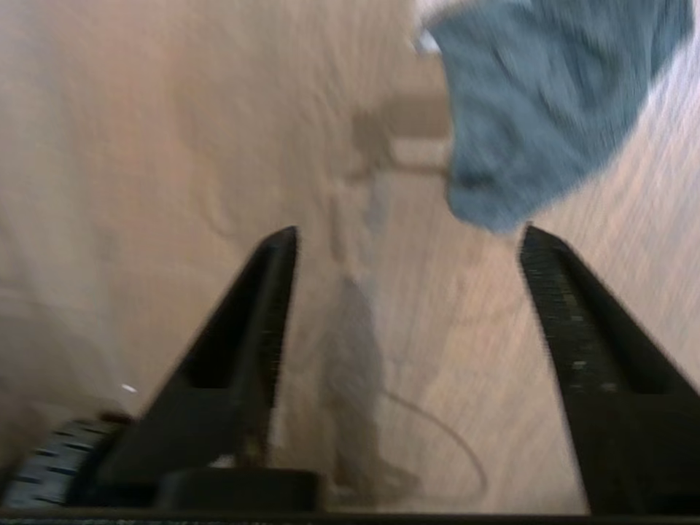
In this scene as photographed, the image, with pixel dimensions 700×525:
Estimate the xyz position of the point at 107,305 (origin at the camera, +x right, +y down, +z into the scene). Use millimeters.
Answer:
(-229, 40, 448)

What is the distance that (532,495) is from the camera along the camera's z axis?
48.0cm

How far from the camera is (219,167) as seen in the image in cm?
36.1

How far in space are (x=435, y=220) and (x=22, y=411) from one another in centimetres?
52.3

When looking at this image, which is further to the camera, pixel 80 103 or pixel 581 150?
pixel 80 103

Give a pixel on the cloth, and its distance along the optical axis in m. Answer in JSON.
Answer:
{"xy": [548, 109], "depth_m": 0.271}

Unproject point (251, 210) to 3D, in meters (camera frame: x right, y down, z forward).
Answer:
(-0.079, -0.042, 0.373)

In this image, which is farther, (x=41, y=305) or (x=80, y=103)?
(x=41, y=305)

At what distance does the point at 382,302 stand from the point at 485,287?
0.279 feet

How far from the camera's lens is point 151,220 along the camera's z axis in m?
0.393

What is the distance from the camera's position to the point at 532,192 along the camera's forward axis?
0.994ft

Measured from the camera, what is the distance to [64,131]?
1.212 feet

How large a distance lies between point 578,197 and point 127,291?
15.30 inches

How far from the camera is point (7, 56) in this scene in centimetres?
34.8

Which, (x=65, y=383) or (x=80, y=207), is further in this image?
(x=65, y=383)

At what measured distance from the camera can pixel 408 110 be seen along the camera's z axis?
31.6 cm

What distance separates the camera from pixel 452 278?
372mm

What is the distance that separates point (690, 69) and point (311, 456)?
46.8 cm
